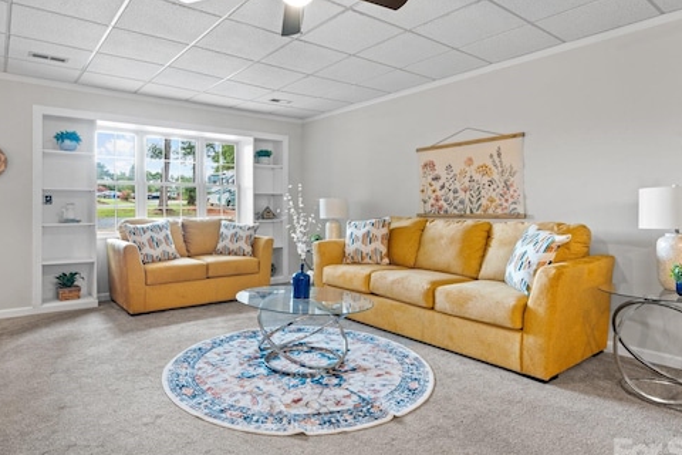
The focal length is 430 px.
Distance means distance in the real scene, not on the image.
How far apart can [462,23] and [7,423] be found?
3723 mm

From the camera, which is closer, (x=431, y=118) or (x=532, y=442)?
(x=532, y=442)

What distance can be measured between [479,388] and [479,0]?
8.00 feet

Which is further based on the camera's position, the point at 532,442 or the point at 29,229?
the point at 29,229

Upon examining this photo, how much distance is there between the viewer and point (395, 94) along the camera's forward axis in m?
5.06

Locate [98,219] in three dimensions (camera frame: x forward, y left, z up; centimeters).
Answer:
(505, 296, 10)

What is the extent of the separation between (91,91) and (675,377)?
18.9ft

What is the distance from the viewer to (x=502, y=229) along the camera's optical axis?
388cm

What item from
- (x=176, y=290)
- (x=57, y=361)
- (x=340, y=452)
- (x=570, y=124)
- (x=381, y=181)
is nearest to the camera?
(x=340, y=452)

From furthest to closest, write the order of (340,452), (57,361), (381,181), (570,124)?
(381,181), (570,124), (57,361), (340,452)

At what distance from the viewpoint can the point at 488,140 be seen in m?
4.20

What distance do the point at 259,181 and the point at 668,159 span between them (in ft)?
15.2

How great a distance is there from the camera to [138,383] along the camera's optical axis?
2.62m

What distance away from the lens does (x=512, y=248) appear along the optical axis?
146 inches

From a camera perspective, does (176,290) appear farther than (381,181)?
No

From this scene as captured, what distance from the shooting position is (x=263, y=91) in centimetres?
488

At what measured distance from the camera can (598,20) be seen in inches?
126

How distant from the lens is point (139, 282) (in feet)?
13.7

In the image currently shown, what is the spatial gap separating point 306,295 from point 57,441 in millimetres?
1685

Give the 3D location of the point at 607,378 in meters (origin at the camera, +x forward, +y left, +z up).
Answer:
(2.94, -1.68, -0.96)

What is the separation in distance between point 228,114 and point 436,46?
124 inches

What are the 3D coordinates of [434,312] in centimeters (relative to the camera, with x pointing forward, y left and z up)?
(343, -71, -65)

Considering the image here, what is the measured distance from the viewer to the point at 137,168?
17.4 ft
